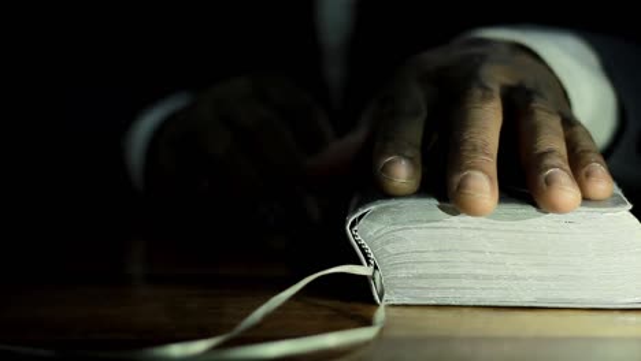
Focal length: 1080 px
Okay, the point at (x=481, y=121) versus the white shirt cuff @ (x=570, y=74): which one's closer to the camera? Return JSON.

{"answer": "point at (x=481, y=121)"}

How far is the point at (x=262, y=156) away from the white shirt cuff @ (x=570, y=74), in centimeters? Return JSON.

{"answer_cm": 20.1}

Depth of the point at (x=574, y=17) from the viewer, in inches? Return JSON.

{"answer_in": 25.8}

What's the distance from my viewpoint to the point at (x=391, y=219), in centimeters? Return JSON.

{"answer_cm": 38.4}

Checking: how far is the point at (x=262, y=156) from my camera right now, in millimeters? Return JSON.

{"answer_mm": 624}

